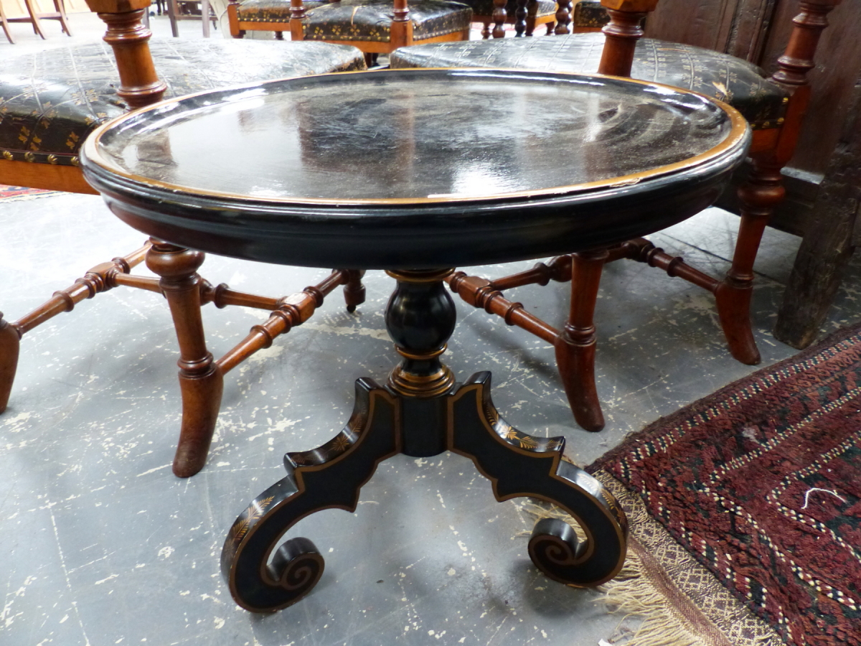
Please compute the straight-line distance between the spot at 636,467 and the chair seat cushion at pixel 644,67.

52.4 cm.

Find the distance between the scroll foot at pixel 304,499 and the camera.

84.4 cm.

I want to know how far the chair seat cushion at pixel 644,67 is from the camera.

112.8 cm.

